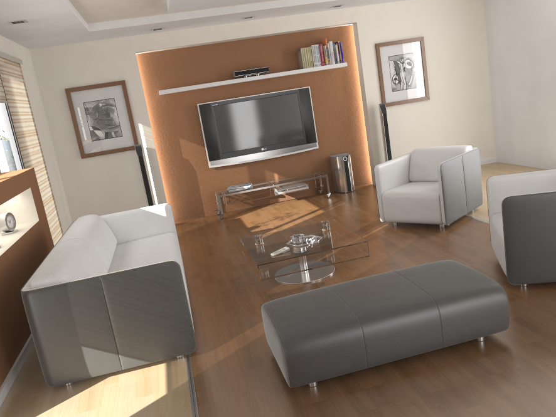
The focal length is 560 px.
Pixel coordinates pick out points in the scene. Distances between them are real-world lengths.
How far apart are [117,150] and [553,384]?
19.7 ft

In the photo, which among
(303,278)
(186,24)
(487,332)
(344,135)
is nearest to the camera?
(487,332)

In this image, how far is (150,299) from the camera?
3358mm

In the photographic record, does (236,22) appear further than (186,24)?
Yes

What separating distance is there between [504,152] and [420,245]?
399cm

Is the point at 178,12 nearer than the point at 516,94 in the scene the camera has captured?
Yes

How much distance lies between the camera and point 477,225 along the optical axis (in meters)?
5.33

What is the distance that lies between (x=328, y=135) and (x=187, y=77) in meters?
2.15

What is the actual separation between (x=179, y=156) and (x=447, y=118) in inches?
155

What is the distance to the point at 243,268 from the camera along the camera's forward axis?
520 centimetres

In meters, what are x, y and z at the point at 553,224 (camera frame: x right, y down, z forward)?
(1.77, 0.10, 3.52)

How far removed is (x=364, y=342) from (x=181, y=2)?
3942 millimetres

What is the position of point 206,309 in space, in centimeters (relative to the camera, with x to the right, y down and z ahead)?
(-56, 78, 432)

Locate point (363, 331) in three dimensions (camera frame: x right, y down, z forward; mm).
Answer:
(442, 634, 2848)

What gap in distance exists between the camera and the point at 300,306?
3.13m

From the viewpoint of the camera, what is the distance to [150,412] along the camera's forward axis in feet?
9.71

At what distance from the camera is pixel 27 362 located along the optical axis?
3889 millimetres

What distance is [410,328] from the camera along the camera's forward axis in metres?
2.89

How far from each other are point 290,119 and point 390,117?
4.76 ft

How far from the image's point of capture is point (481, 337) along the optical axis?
310 centimetres

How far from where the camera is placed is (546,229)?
11.6 feet

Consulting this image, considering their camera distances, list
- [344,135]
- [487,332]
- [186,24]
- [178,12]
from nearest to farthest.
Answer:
[487,332]
[178,12]
[186,24]
[344,135]

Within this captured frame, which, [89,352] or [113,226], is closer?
[89,352]
